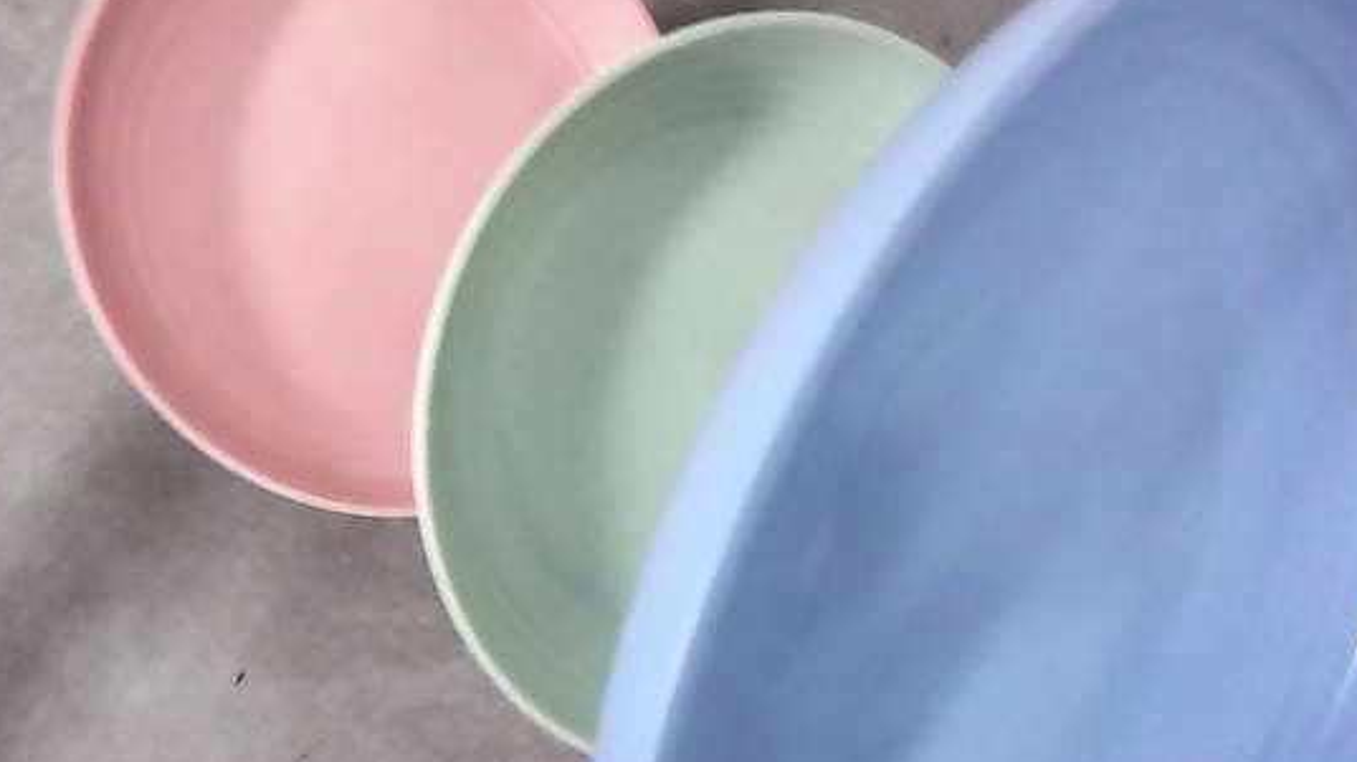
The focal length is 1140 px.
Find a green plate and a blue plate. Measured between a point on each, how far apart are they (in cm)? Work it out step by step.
Green plate: pixel (621, 259), depth ≈ 28.6 cm
Blue plate: pixel (998, 667), depth ≈ 18.6 cm
Gap in the image plane ≈ 10.9 cm
Depth gap = 28.6 − 18.6 = 10.0 cm
Straight-line distance = √(gap in the image plane² + depth gap²) = √(10.9² + 10.0²) = 14.8 cm
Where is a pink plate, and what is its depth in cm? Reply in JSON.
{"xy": [289, 120], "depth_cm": 36.0}
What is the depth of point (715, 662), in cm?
13.4
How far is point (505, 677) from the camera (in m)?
0.28
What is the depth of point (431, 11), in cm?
36.2
